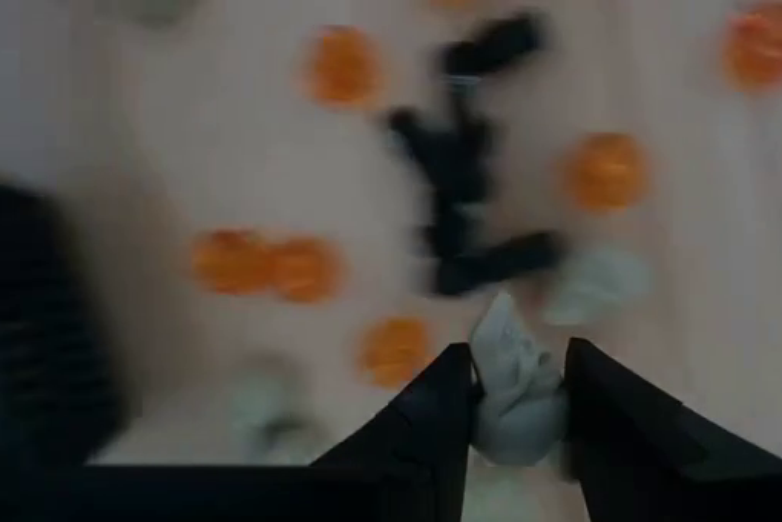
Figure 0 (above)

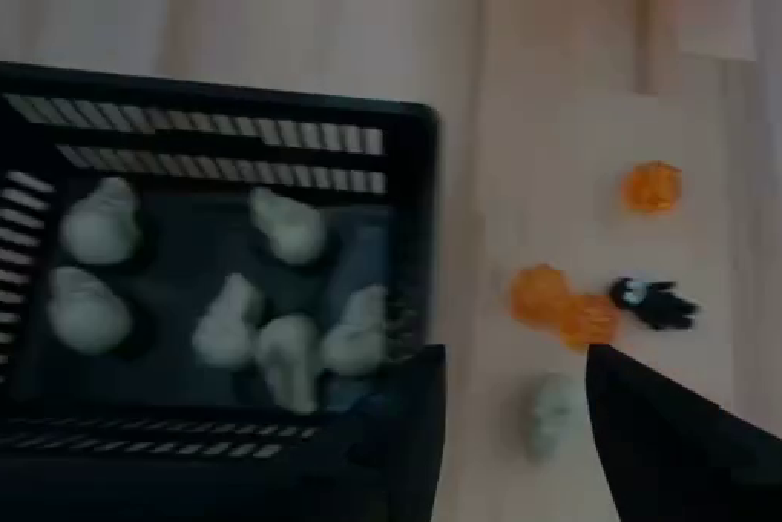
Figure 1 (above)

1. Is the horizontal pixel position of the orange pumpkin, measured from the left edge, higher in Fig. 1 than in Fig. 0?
Yes
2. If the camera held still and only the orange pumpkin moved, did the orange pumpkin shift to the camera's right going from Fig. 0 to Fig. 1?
Yes
